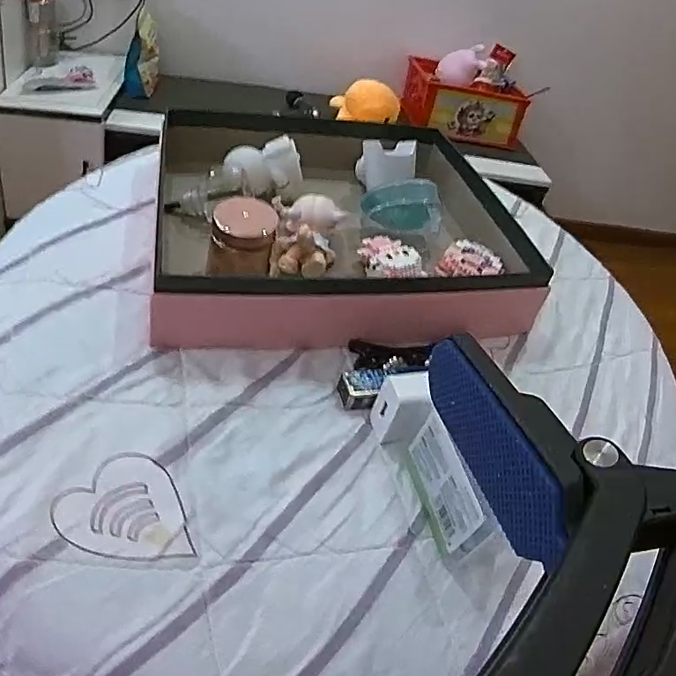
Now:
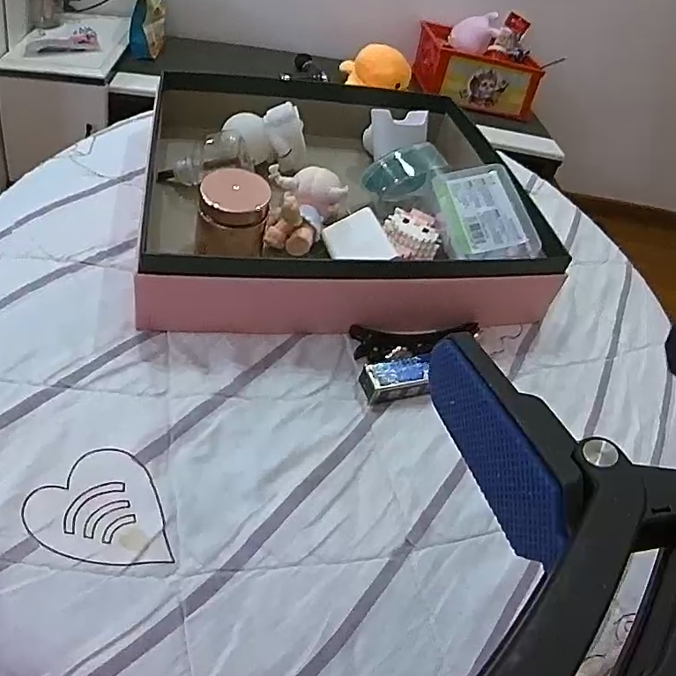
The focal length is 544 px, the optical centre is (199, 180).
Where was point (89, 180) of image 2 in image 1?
[99, 211]
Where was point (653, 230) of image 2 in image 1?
[637, 249]
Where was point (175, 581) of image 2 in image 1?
[199, 572]
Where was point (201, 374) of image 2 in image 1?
[213, 385]
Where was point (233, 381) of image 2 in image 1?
[242, 391]
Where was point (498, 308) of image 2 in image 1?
[487, 320]
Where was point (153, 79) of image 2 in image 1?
[152, 117]
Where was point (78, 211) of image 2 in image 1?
[91, 239]
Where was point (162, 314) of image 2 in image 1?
[175, 331]
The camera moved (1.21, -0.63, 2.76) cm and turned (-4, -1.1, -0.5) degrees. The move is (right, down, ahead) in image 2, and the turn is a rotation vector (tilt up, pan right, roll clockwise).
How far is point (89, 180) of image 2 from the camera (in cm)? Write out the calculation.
Same point in image 1: (99, 211)
Lens distortion: small
Corrected for the turn = (99, 211) rotated by (4, 1.1, 0.5) degrees = (110, 172)
Shift in x = 110 - 89 = 21 px
Pixels from centre = 110 - 199 = -89 px
Depth = (focal length * move right - pixels from centre * move ahead) / shift = (544 * 1.21 - (-89) * 2.76) / 21 = (658.24 - (-245.64)) / 21 = 903.88 / 21 = 43.0 cm
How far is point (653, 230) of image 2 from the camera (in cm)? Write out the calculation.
Same point in image 1: (637, 249)
Lens distortion: too large to triangulate
Depth: about 161.1 cm
